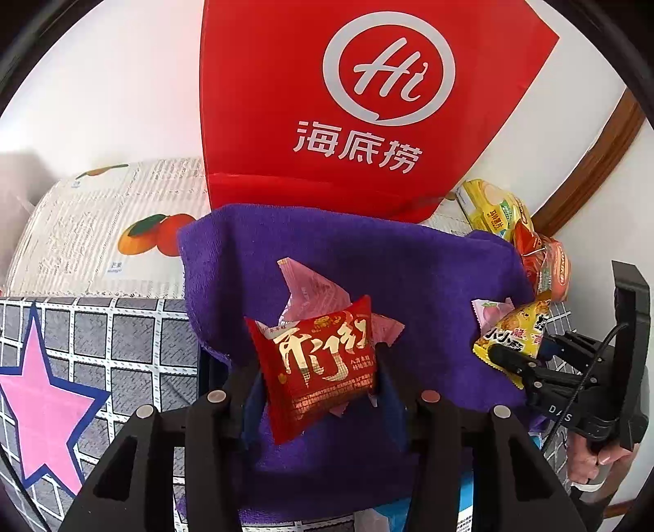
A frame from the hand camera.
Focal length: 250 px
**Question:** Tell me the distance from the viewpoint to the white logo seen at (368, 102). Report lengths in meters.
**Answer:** 0.127 m

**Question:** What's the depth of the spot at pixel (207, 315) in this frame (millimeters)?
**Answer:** 134 mm

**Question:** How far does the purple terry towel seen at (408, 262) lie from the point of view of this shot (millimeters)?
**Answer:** 221 mm

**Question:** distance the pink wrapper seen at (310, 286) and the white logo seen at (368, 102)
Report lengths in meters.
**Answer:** 0.124 m

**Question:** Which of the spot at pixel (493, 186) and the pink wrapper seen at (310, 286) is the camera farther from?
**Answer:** The spot at pixel (493, 186)

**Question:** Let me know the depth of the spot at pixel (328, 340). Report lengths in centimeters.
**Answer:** 9.8 cm

